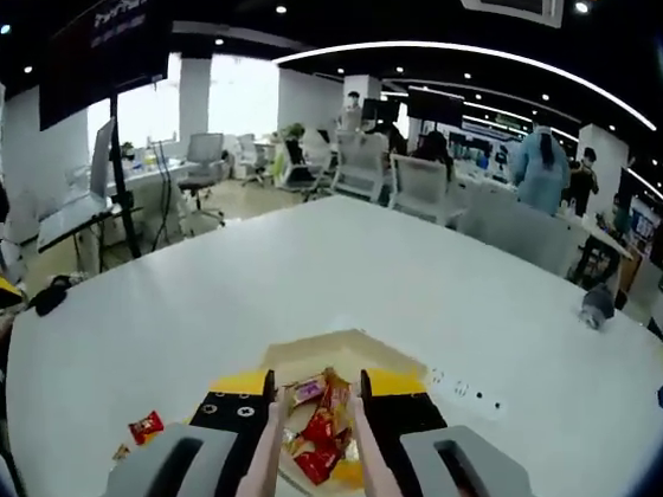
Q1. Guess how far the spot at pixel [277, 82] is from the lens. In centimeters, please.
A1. The camera is 467.6 cm from the spot at pixel [277, 82].

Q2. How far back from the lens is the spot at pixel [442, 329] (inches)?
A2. It's about 14.4 in away.

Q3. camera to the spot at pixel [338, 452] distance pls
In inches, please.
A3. About 7.0 in from the camera.

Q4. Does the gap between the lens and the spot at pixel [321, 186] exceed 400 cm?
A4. no

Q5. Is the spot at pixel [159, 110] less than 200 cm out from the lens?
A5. no

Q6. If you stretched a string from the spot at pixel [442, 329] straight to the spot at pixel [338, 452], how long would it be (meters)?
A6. My estimate is 0.263 m.

